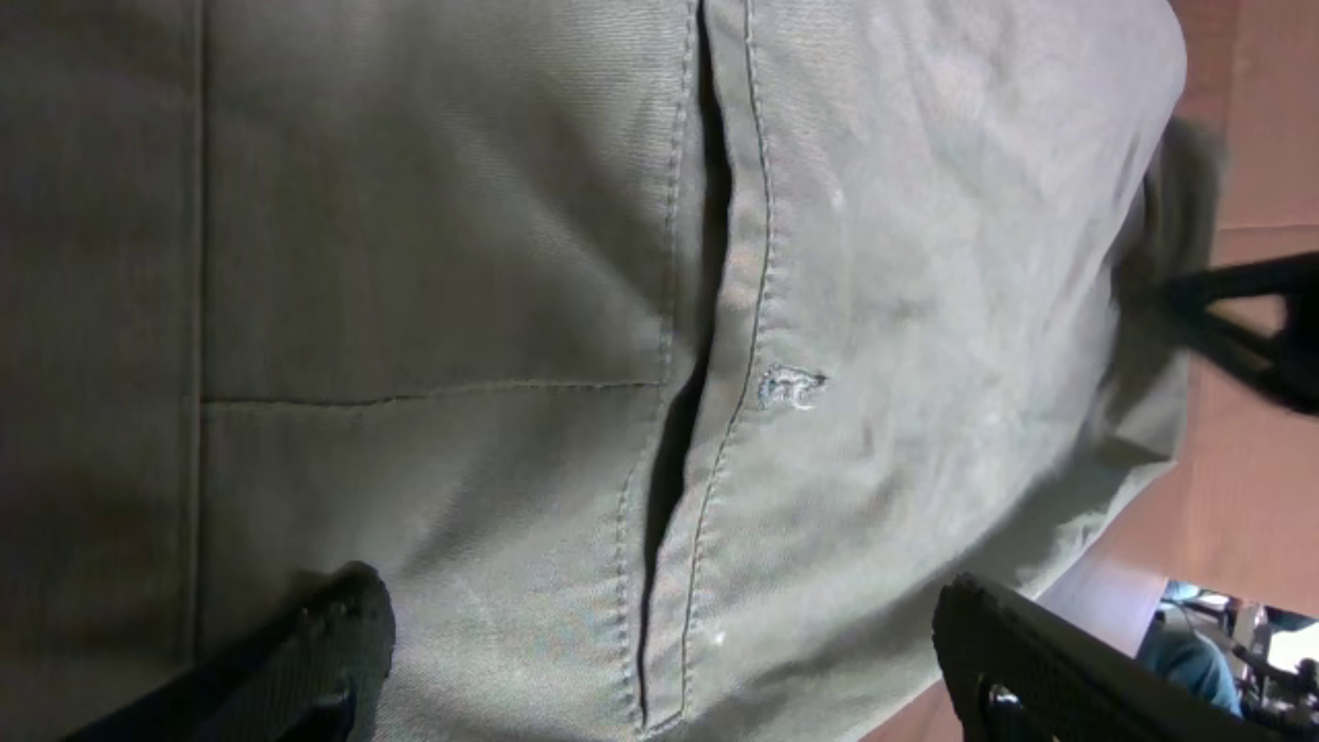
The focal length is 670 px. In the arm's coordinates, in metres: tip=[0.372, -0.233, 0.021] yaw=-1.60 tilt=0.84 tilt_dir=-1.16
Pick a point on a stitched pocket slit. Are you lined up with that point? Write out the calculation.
Stitched pocket slit: at (689, 413)
Where the gripper would land if lowered vertically: (530, 547)
Offset right in the picture ~ 0.039 m
Offset up in the picture ~ 0.019 m
Picture right, in the arm's axes = (cos(yaw), sin(yaw)) = (cos(-1.60), sin(-1.60)) = (-0.029, -1.000)
Picture up, in the arm's axes = (-sin(yaw), cos(yaw)) = (1.000, -0.029)
Move = offset right * picture right + offset up * picture up = 0.039 * (-0.029, -1.000) + 0.019 * (1.000, -0.029) = (0.018, -0.040) m
Goal = tip + move = (0.372, -0.233) + (0.018, -0.040) = (0.390, -0.273) m
Distance to move = sqrt(0.018**2 + (-0.040)**2) = 0.044 m
Lined up (within 0.02 m)? 0.044 >= 0.02, so no
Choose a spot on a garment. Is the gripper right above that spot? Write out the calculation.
Garment: at (413, 248)
Where the gripper would land if lowered vertically: (530, 547)
Offset right in the picture ~ -0.019 m
Offset up in the picture ~ 0.050 m
Picture right, in the arm's axes = (cos(yaw), sin(yaw)) = (cos(-1.60), sin(-1.60)) = (-0.029, -1.000)
Picture up, in the arm's axes = (-sin(yaw), cos(yaw)) = (1.000, -0.029)
Move = offset right * picture right + offset up * picture up = -0.019 * (-0.029, -1.000) + 0.050 * (1.000, -0.029) = (0.051, 0.018) m
Goal = tip + move = (0.372, -0.233) + (0.051, 0.018) = (0.423, -0.215) m
Distance to move = sqrt(0.051**2 + 0.018**2) = 0.054 m
Lined up (within 0.02 m)? 0.054 >= 0.02, so no
